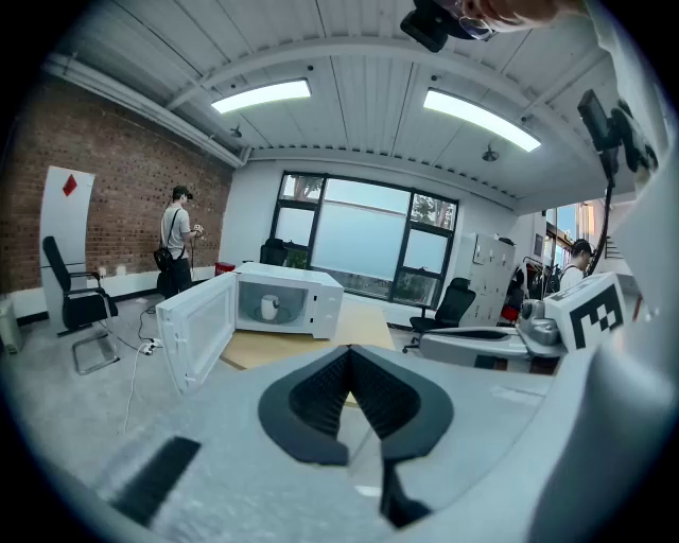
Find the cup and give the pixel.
(270, 309)
